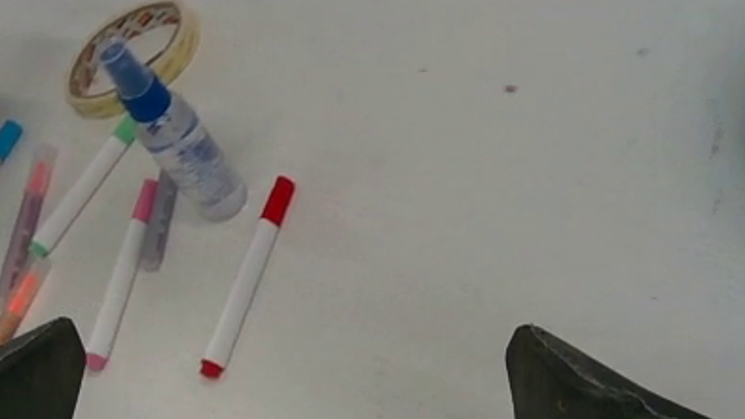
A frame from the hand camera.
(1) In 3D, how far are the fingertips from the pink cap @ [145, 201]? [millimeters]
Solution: 329 mm
